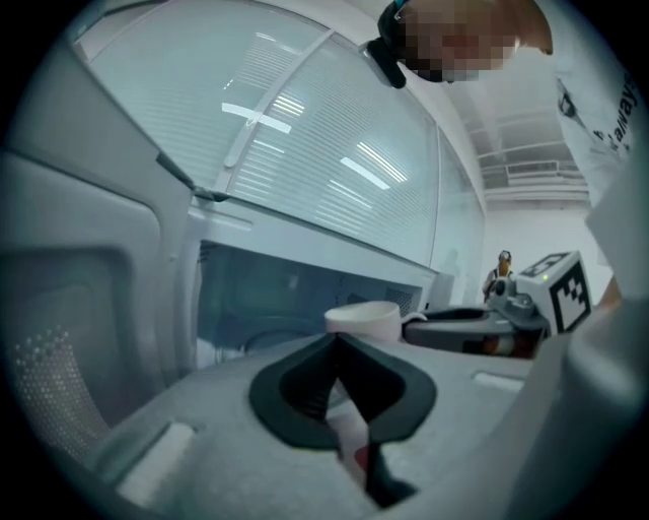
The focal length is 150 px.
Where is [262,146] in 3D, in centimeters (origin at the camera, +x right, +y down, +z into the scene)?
(-19.8, -34.0, 38.3)

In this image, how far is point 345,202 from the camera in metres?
0.549

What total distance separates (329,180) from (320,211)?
4.85 inches

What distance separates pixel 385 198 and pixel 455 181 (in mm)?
1203

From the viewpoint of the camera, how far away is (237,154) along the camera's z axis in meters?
0.340

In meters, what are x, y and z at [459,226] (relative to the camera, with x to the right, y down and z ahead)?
(1.297, -0.311, 1.209)

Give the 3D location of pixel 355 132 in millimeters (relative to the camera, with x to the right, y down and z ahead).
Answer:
(121, -546, 547)

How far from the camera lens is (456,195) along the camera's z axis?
1.148 meters

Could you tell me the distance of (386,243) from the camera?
678 millimetres

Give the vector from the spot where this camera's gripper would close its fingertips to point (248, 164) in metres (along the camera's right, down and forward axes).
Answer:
(-0.234, -0.327, 0.262)

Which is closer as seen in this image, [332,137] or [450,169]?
[332,137]

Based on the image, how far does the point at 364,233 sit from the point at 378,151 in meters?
0.413

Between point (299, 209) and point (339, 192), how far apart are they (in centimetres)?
17.1

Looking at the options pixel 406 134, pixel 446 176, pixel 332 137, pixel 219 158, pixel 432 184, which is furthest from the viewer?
pixel 446 176

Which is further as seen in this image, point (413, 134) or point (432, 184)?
point (432, 184)

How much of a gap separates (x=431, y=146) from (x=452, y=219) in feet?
2.084

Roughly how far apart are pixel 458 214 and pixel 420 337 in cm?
167.7

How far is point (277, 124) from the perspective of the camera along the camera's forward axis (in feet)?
1.290

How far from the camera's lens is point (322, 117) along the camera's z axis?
0.469 metres

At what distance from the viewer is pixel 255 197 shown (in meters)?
0.396

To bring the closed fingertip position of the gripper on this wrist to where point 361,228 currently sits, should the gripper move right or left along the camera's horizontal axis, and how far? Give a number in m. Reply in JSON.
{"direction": "right", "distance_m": 0.128}

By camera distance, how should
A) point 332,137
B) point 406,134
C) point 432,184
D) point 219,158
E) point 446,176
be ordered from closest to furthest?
point 219,158, point 332,137, point 406,134, point 432,184, point 446,176

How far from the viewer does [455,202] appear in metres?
1.136

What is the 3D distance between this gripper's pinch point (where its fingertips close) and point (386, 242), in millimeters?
640

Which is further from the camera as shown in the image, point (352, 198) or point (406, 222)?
point (406, 222)

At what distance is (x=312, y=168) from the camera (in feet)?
1.556
